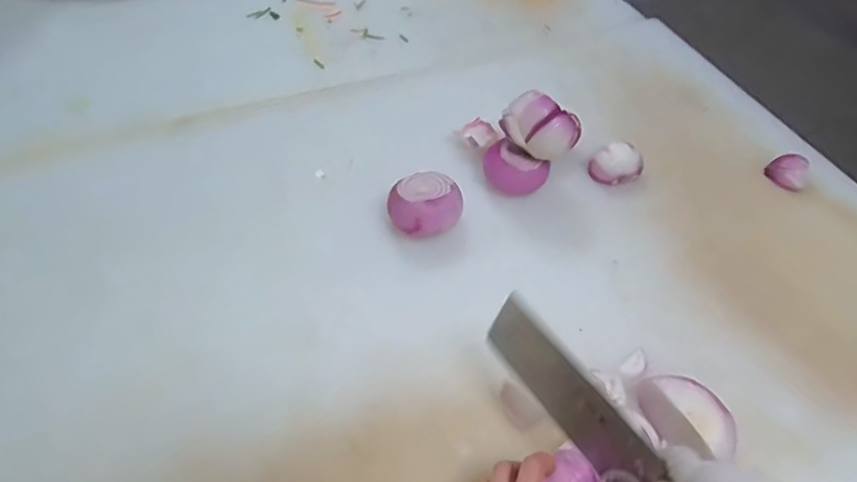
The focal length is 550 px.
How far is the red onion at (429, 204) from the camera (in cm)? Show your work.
Edge pixels: (386, 204), (463, 204)
Physical span ~ 9.3 cm
Span in pixels = 463 - 386 = 77 px
Distance = focal length * physical span / span in pixels = 550 * 9.3 / 77 = 66.4 cm
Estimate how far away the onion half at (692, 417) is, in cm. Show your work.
Edge pixels: (635, 391), (737, 435)
Physical span ~ 10.5 cm
Span in pixels = sqrt((737 - 635)**2 + (435 - 391)**2) = 111 px
Distance = focal length * physical span / span in pixels = 550 * 10.5 / 111 = 52.0 cm
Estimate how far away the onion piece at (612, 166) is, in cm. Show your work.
Edge pixels: (587, 166), (643, 165)
Physical span ~ 7.5 cm
Span in pixels = sqrt((643 - 587)**2 + (166 - 165)**2) = 56 px
Distance = focal length * physical span / span in pixels = 550 * 7.5 / 56 = 73.7 cm
